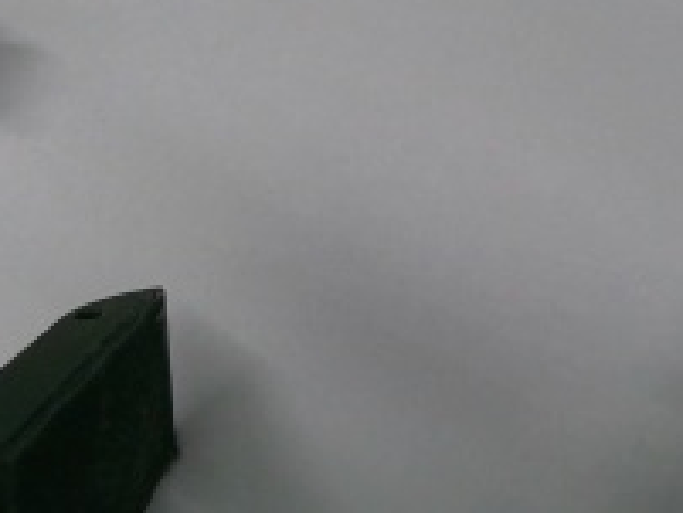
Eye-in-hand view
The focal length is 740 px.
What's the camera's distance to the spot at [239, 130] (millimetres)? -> 128 mm.
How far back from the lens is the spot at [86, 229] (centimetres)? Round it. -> 12 cm.
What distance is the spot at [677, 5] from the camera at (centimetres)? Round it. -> 14 cm.
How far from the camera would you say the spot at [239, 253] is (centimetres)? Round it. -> 12 cm.
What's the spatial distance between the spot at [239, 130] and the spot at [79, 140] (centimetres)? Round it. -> 3 cm.
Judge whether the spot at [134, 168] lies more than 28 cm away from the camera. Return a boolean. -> False
